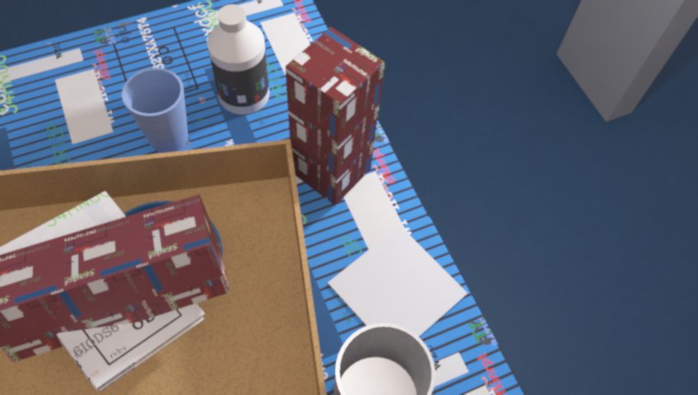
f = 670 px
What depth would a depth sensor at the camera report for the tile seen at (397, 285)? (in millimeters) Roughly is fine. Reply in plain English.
Roughly 737 mm.

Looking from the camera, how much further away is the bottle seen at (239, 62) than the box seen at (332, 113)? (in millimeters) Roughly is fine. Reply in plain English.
Estimated 125 mm.

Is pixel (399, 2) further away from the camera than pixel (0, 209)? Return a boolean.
True

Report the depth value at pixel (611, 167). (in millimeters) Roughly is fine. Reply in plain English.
Depth: 1939 mm.

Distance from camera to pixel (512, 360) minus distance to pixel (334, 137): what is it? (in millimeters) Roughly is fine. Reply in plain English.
It's 986 mm farther away.

